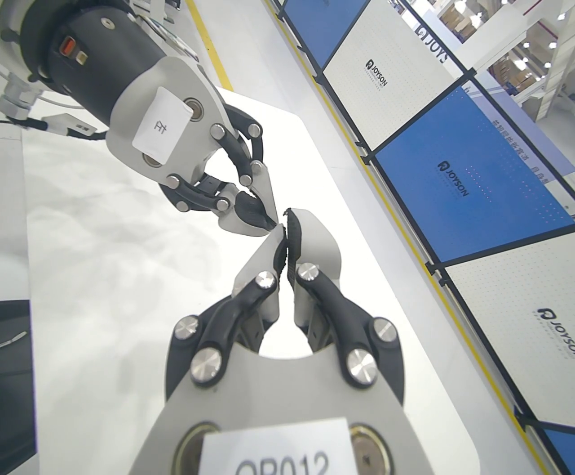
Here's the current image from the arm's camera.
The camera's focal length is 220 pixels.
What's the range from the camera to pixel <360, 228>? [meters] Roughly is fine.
1.7 m
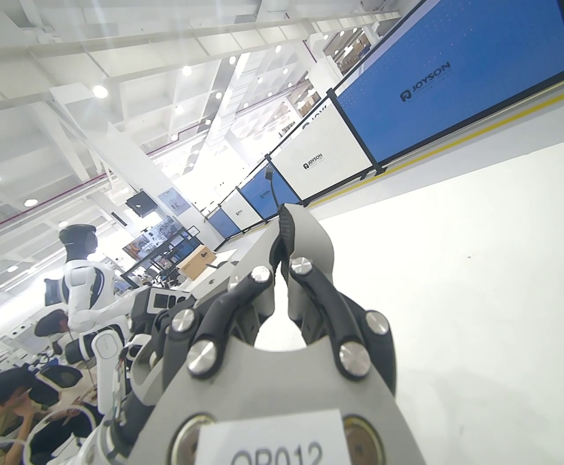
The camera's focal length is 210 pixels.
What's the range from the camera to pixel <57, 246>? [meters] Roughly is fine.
5.3 m
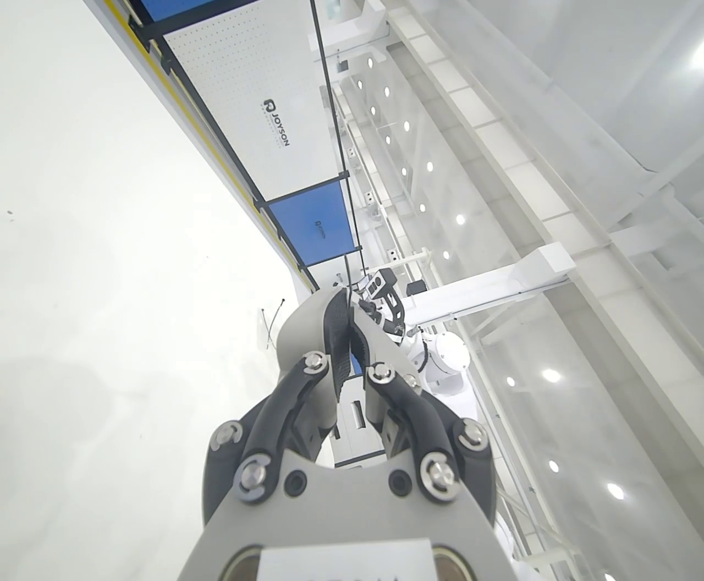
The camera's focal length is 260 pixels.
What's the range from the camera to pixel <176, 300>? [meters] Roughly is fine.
0.3 m
